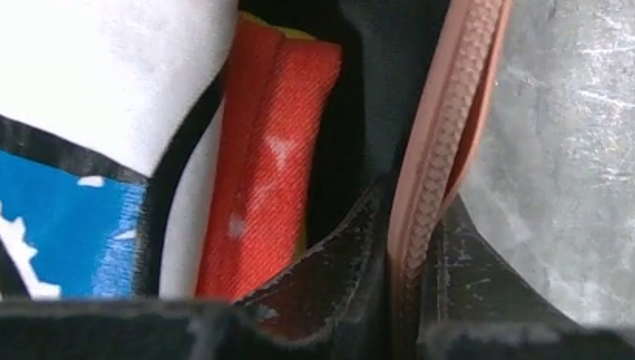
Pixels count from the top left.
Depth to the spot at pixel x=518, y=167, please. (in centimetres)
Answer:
21.0 cm
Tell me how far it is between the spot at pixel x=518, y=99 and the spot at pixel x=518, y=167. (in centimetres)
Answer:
2.3 cm
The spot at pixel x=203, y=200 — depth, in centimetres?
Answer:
13.3 cm
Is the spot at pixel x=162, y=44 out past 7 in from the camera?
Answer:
no
